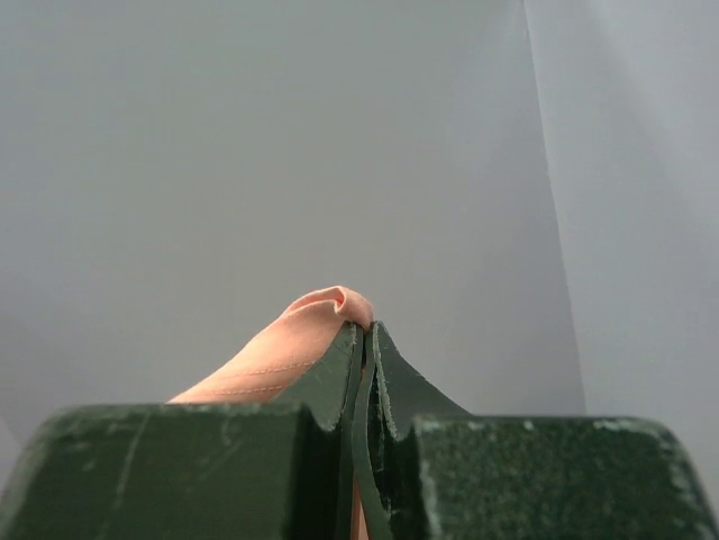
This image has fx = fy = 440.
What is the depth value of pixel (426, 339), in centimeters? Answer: 85.1 centimeters from the camera.
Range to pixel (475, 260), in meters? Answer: Pixel (475, 260) sits about 0.800 meters away.
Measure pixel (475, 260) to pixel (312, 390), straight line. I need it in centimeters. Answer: Approximately 74.5 centimeters.
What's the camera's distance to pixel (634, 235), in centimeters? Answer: It's 58.0 centimeters away.
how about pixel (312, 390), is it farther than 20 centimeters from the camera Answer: no
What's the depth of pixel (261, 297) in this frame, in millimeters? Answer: 822 millimeters, roughly.
